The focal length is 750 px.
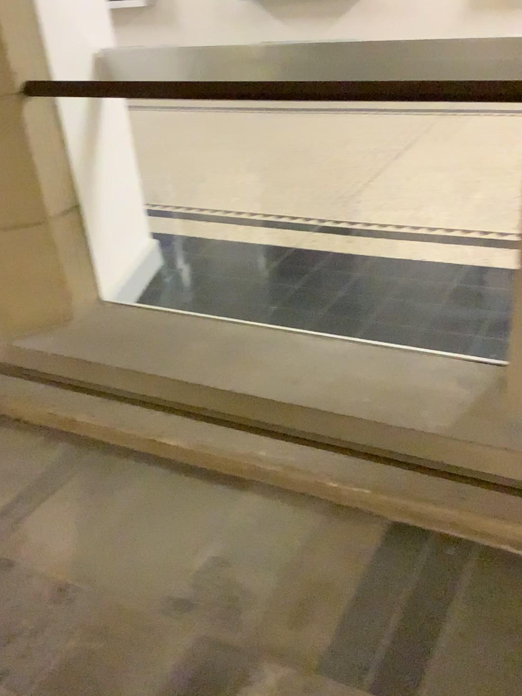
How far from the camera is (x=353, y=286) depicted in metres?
3.10

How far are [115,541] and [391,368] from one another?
3.16ft

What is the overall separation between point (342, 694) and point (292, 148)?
3.85m

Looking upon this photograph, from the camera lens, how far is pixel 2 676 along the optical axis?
1594 mm

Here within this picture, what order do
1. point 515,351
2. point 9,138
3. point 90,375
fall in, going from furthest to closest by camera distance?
point 90,375
point 9,138
point 515,351

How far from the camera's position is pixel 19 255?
2618 millimetres

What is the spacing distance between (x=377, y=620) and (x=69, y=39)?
81.4 inches

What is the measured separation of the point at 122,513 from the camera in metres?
2.03

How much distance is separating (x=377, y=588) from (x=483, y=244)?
6.83 ft

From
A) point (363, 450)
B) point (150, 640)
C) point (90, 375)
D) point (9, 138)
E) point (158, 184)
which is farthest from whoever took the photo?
point (158, 184)

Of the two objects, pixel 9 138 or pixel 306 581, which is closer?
pixel 306 581

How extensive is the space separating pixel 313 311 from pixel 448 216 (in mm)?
1173

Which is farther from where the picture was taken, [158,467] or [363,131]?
[363,131]

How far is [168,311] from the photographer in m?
2.79

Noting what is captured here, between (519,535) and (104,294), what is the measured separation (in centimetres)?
181

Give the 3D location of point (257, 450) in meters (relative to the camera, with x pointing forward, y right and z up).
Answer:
(2.11, -0.01, -0.29)

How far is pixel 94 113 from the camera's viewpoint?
2720 mm

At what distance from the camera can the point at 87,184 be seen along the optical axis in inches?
107

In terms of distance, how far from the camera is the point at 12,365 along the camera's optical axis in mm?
2747

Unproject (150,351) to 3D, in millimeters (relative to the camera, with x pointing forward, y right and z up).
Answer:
(2576, -377, -10)

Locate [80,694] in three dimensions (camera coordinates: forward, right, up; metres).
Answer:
(1.54, -0.38, -0.72)

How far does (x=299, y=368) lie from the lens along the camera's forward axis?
236cm
